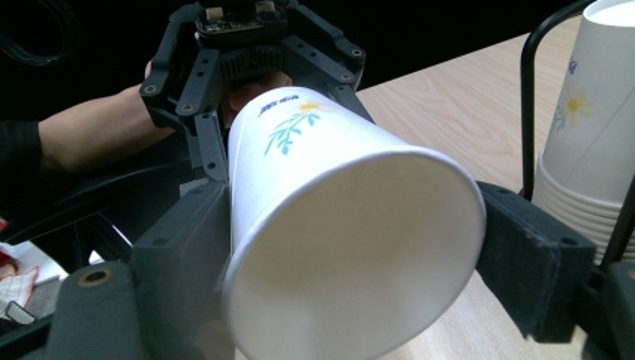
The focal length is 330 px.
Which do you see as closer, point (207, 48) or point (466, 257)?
point (466, 257)

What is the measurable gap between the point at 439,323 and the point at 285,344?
0.459 feet

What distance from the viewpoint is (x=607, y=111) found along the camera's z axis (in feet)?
0.452

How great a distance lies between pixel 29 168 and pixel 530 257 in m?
0.451

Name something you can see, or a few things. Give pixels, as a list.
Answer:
- cup [337, 197]

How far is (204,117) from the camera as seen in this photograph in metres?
0.140

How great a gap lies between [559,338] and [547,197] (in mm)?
142

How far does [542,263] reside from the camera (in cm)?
6.5

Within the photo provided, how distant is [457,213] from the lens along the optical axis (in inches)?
3.21

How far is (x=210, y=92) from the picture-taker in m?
0.154

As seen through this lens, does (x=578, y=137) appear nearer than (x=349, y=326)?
No

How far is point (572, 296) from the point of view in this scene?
2.55 inches

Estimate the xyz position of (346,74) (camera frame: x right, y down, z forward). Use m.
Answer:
(0.015, -0.052, 0.162)

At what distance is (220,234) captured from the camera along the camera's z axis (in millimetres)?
82

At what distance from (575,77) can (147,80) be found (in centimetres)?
19.6

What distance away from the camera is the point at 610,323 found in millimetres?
56

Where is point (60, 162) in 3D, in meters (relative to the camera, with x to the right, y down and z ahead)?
(-0.284, -0.018, 0.357)

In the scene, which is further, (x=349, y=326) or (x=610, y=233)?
(x=610, y=233)
